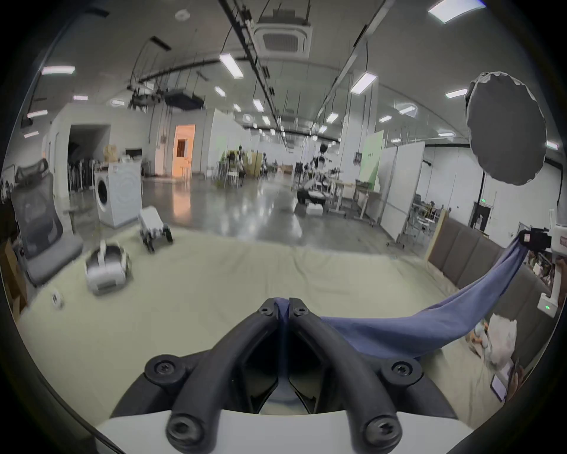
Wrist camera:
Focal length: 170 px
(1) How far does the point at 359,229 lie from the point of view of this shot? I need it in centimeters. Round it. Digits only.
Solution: 292
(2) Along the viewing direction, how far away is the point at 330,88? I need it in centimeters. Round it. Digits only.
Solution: 513
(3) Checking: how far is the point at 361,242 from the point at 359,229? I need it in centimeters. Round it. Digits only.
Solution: 62
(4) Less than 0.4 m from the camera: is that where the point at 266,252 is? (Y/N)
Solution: N
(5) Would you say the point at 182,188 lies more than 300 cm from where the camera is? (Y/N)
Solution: Y
